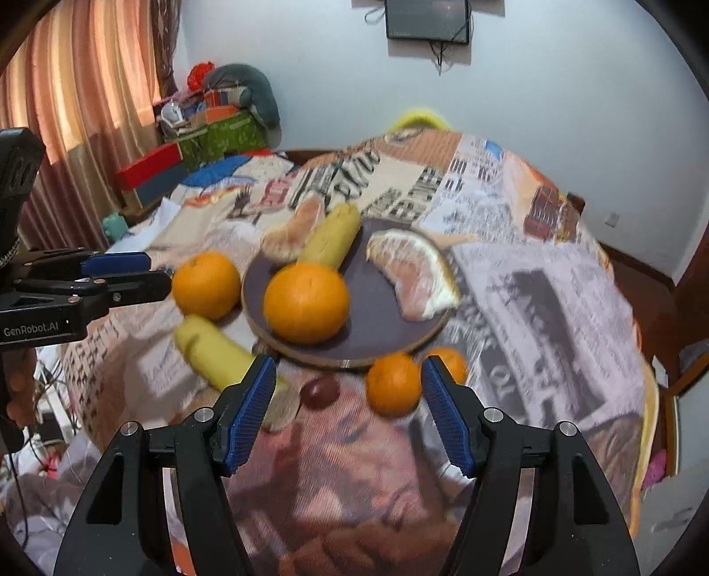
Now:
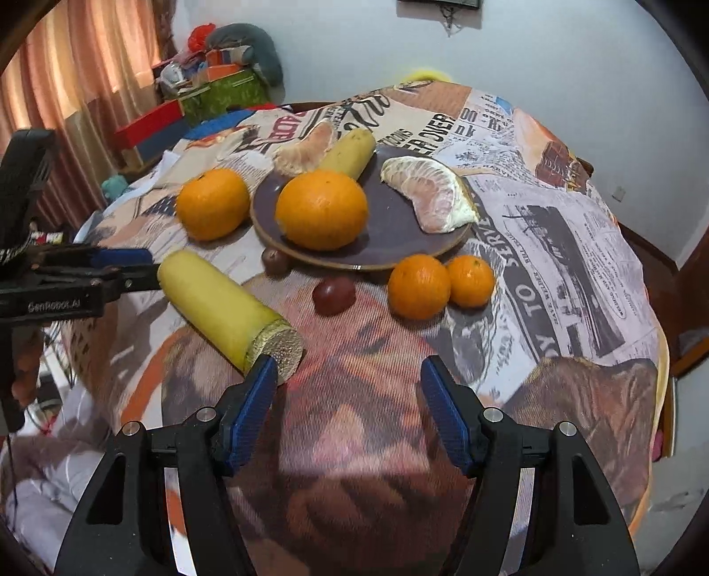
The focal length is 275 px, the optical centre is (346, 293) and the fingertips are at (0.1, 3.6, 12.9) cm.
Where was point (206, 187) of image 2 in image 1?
[199, 275]
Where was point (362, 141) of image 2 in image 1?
[347, 218]
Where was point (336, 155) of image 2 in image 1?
[321, 239]
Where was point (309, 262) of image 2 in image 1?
[295, 358]
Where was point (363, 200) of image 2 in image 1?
[344, 295]
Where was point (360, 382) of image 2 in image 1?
[338, 468]
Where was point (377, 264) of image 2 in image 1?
[357, 358]
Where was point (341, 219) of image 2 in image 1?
[323, 317]
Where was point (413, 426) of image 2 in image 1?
[382, 505]
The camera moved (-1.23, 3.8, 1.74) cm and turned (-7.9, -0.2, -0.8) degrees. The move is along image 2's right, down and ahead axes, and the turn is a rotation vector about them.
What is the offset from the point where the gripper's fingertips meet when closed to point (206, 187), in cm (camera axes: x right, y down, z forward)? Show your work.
Match in image 1: (199, 275)
Lens distortion: too large to triangulate
Depth by eye ~ 18.1 cm
Right of the camera ~ -10.8 cm
Down from the camera ~ -8.2 cm
From the fingertips = (right, down, depth) - fingertips = (-10.8, -8.2, 18.1) - (0.1, 3.6, 12.9) = (-10.9, -11.8, 5.2) cm
Between the fingers? no
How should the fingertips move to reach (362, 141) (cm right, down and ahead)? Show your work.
Match in image 1: (347, 218)
Lens distortion: too large to triangulate
Depth by eye ~ 23.9 cm
Right of the camera ~ 1.6 cm
Down from the camera ~ -15.0 cm
From the fingertips = (right, down, depth) - fingertips = (1.6, -15.0, 23.9) - (0.1, 3.6, 12.9) = (1.5, -18.6, 11.0) cm
Between the fingers? no
